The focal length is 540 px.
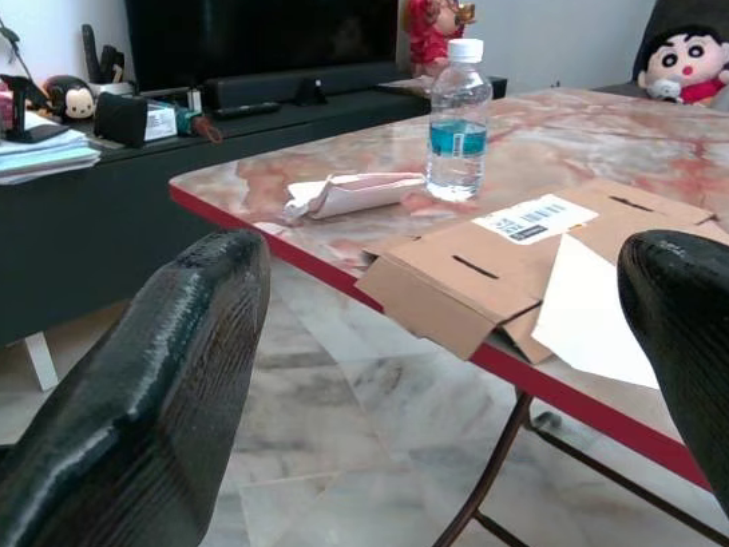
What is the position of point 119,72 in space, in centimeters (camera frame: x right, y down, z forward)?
(-64.7, -53.0, 140.7)

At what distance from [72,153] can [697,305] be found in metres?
1.145

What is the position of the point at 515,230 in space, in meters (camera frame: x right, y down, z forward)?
(0.113, -0.032, 0.404)

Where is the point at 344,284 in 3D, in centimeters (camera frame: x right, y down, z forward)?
(-1.6, 0.8, 40.8)

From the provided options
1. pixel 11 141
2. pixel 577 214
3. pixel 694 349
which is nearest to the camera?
pixel 694 349

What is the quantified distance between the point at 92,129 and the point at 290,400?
0.798 m

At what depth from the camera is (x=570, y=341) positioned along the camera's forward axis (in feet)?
0.984

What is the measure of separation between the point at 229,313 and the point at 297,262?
0.365 meters

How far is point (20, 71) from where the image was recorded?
51.01 inches

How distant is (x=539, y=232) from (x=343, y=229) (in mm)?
152

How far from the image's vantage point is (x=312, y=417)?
4.061 feet

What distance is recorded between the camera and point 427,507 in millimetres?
1036

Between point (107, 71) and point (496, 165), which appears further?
point (107, 71)

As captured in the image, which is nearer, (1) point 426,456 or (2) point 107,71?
(1) point 426,456

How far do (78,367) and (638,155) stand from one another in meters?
0.715

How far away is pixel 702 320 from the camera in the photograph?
0.245 ft

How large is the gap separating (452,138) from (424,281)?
0.196 meters

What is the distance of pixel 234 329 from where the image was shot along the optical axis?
0.078m

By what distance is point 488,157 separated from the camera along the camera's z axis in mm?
622

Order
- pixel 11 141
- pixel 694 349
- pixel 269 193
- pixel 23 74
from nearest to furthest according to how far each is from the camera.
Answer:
pixel 694 349
pixel 269 193
pixel 11 141
pixel 23 74

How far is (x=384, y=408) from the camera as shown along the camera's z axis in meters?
1.266

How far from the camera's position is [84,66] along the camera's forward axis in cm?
138.5

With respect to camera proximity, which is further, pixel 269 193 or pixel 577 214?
pixel 269 193
